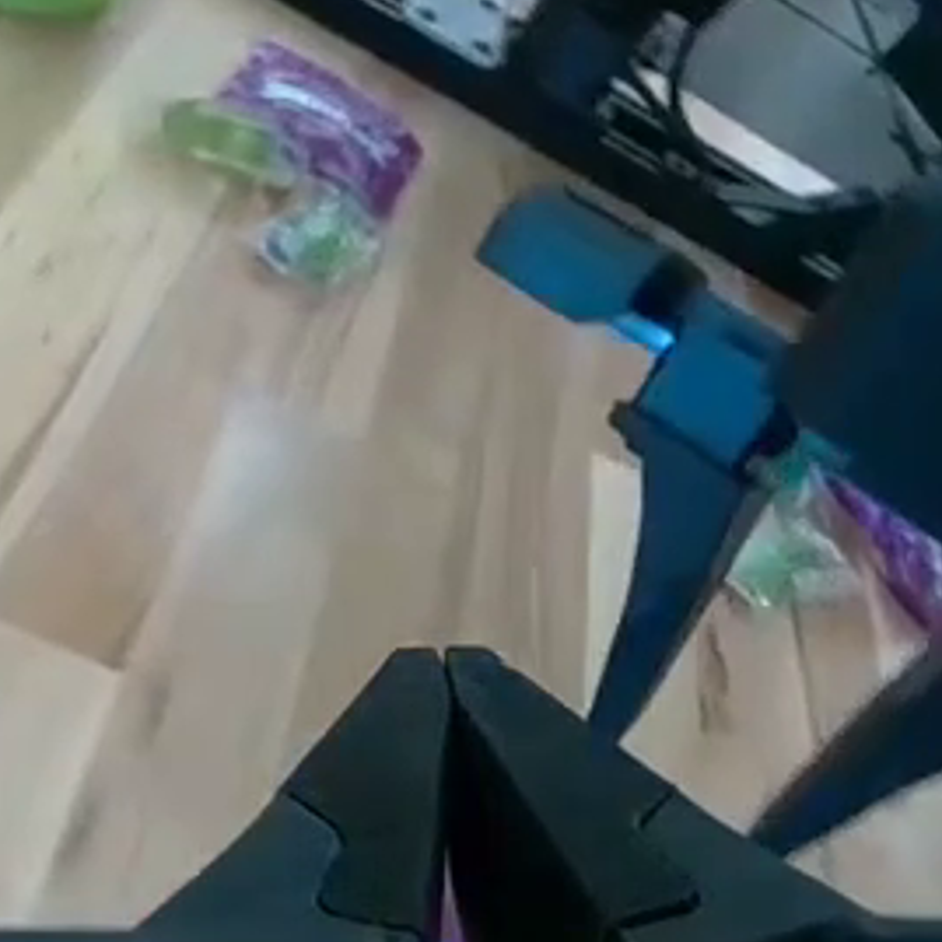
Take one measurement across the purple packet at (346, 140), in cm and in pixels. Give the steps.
Actual size ≈ 8.4 cm
Edges: (238, 68), (407, 181)
Size in pixels = √((407 − 238)² + (181 − 68)²) = 203 px
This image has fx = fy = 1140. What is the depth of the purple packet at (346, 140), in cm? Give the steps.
Depth = focal length × actual size / size in pixels = 1140 × 8.4 / 203 = 47.2 cm
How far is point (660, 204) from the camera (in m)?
0.569
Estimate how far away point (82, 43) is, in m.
0.434
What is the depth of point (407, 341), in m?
0.412
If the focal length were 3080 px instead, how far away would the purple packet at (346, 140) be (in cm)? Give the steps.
Depth = focal length × actual size / size in pixels = 3080 × 8.4 / 203 = 127.4 cm
